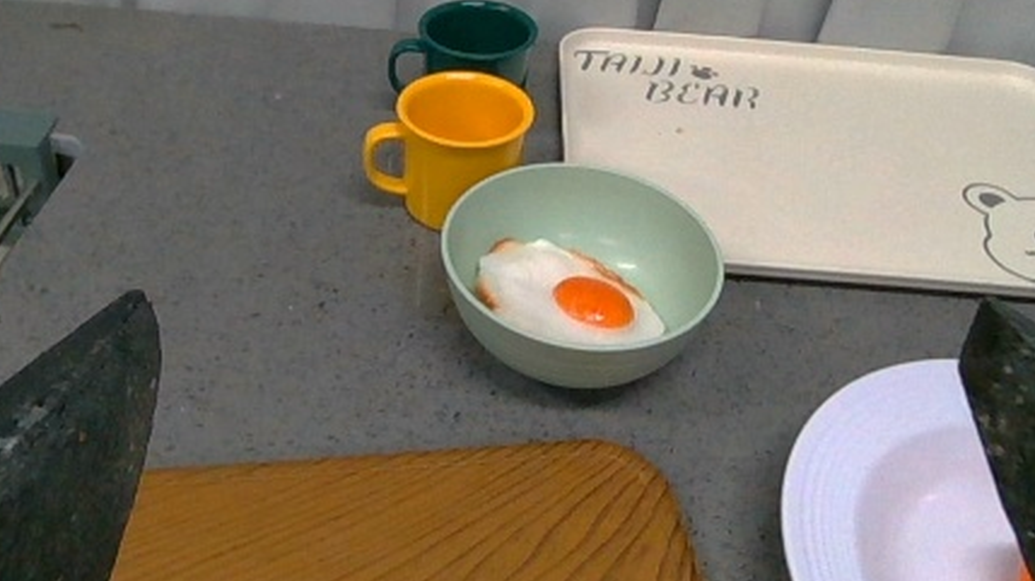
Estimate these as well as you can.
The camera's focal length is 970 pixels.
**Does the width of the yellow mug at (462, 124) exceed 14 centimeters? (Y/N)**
N

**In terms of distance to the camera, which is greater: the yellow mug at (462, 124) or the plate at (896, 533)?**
the yellow mug

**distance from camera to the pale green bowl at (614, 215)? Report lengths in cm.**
roughly 51.5 centimeters

